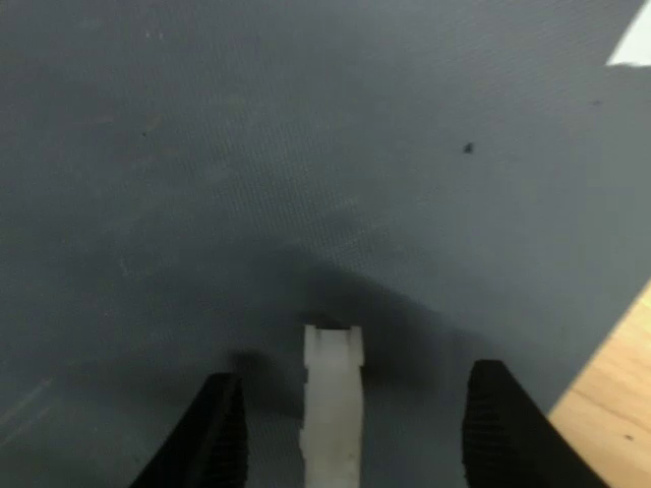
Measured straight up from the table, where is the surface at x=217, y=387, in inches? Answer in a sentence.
It's 0.8 inches up.

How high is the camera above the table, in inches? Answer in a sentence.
The camera is at 4.7 inches.

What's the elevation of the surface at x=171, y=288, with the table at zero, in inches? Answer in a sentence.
It's 0.0 inches up.

